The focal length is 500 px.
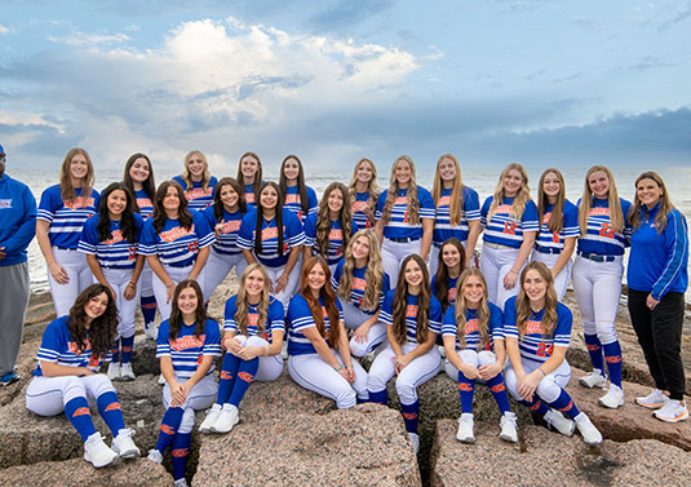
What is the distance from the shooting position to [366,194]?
19.4 ft

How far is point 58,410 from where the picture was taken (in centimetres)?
410

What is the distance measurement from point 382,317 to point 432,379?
72 centimetres

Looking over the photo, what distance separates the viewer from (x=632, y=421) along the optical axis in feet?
14.4

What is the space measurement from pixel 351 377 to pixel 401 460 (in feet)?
3.94

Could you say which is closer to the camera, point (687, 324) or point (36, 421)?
point (36, 421)

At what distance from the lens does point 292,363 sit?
4677 mm

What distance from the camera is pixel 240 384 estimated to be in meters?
4.14

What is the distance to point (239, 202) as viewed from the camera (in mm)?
5590

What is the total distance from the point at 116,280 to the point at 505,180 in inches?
165

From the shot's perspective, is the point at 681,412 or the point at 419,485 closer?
the point at 419,485

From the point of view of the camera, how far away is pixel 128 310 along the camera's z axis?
507 cm

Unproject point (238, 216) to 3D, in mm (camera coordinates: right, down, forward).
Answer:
(-1200, -302, 5569)

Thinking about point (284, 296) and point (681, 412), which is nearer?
point (681, 412)

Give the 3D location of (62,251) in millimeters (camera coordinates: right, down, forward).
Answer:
(-2814, 77, 4884)

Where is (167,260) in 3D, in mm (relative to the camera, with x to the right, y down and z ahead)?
(-1797, 169, 4993)

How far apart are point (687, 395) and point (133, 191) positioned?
621 cm

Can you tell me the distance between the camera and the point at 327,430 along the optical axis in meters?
3.79

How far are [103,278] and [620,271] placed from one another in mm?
4927

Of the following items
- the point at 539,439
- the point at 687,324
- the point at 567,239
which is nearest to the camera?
the point at 539,439

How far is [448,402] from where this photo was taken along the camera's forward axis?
4561 millimetres

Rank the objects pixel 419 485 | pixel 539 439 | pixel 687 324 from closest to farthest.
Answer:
pixel 419 485 < pixel 539 439 < pixel 687 324

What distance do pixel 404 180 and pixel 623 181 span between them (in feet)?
206
